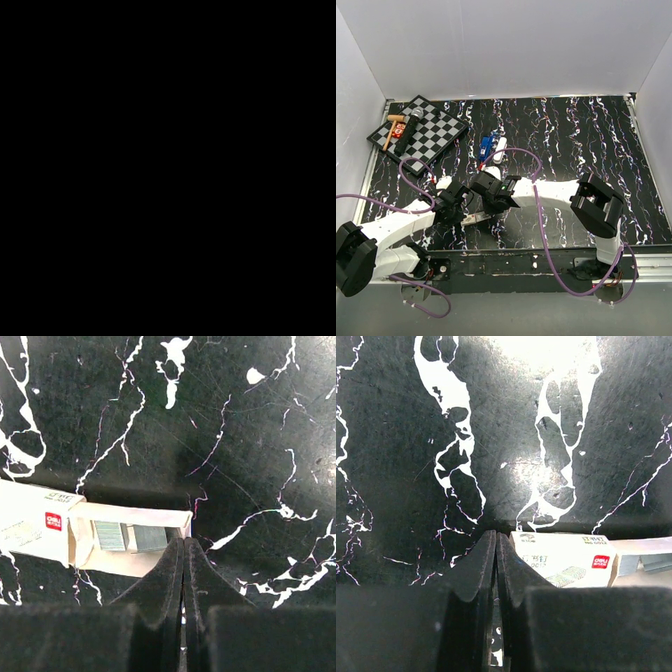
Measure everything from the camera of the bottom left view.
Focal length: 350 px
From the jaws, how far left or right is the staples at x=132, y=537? Left 2.4 cm.
